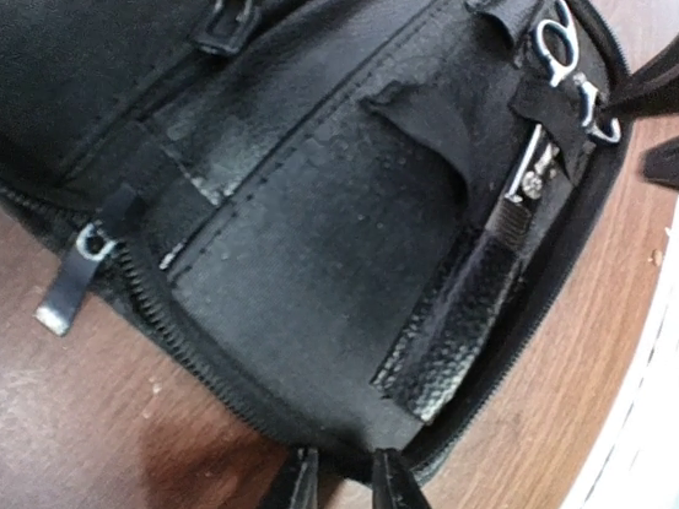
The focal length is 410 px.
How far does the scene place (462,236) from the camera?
0.373 ft

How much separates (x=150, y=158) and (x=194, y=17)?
0.112ft

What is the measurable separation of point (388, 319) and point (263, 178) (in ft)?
0.15

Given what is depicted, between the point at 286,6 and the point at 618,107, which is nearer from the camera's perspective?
the point at 286,6

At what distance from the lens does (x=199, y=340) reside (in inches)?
3.28

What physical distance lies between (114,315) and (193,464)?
0.04 m

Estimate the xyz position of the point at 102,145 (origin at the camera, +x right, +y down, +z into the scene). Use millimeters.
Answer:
(-51, -23, 76)

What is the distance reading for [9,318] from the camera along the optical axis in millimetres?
75

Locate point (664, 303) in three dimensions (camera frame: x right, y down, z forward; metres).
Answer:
(0.176, 0.027, 0.175)

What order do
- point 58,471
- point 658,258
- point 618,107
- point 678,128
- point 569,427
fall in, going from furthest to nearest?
point 678,128, point 658,258, point 569,427, point 618,107, point 58,471

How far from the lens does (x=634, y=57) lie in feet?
0.62

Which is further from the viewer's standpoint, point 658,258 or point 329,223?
point 658,258

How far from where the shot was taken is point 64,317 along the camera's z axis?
0.08m

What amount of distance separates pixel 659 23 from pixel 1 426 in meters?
0.43

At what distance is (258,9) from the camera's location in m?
0.08

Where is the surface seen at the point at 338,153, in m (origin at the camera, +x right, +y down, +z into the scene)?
(0.000, -0.025, 0.101)

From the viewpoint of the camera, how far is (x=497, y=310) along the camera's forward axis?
0.353ft

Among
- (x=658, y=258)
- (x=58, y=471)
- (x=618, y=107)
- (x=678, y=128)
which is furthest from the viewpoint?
(x=678, y=128)

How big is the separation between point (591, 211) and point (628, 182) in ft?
0.21

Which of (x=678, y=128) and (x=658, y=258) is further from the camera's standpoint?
(x=678, y=128)

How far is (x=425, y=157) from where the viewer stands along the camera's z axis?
111 millimetres

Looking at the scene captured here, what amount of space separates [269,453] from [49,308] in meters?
0.06

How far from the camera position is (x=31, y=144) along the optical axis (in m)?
0.07
